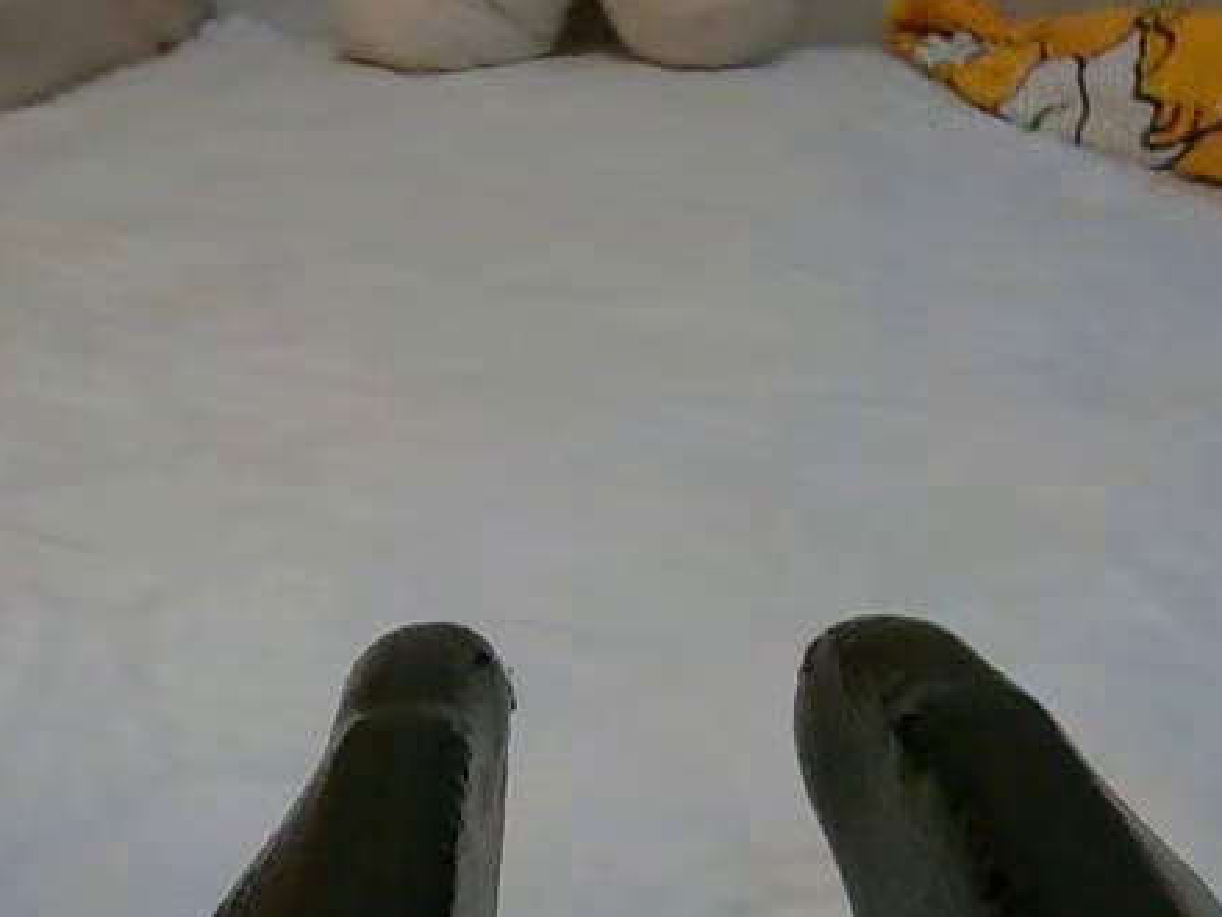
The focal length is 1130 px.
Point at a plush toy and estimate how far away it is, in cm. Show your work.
Location: (415, 9)
Opposite edges: (334, 12), (795, 12)
Span in the image = 795 - 334 = 461 px
Physical span ~ 45.1 cm
Depth = focal length * physical span / span in the image = 1130 * 45.1 / 461 = 110.5 cm
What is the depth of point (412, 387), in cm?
53.3
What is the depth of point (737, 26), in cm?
104.0
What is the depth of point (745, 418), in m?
0.501
